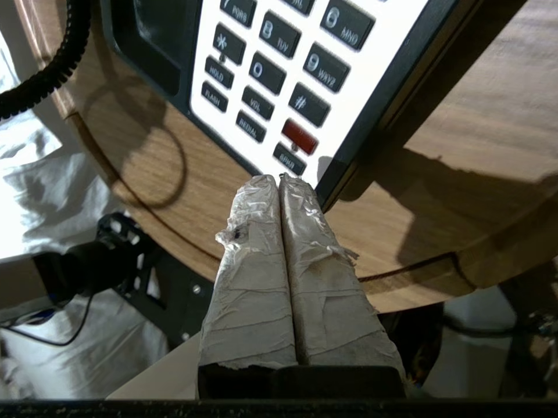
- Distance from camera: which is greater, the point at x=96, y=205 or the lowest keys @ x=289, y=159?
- The point at x=96, y=205.
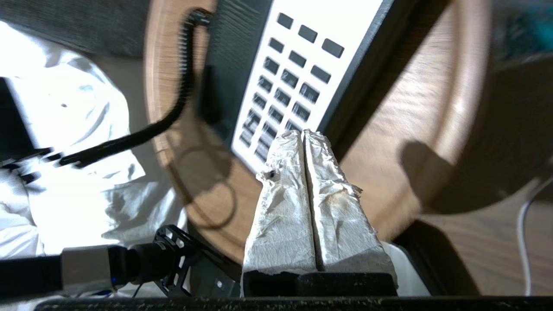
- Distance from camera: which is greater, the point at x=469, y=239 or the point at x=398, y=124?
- The point at x=469, y=239.
